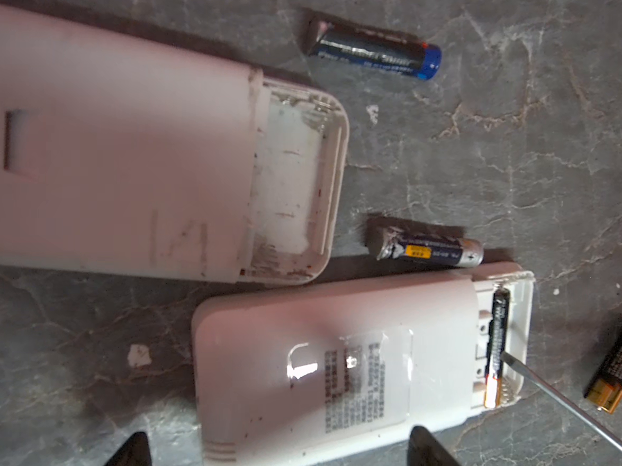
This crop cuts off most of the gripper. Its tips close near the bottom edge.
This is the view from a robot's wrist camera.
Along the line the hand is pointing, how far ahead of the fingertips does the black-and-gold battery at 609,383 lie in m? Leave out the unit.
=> 0.057
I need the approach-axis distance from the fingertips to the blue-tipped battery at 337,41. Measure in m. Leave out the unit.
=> 0.053
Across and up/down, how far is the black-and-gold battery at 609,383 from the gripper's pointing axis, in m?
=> 0.153 to the right, then 0.039 down
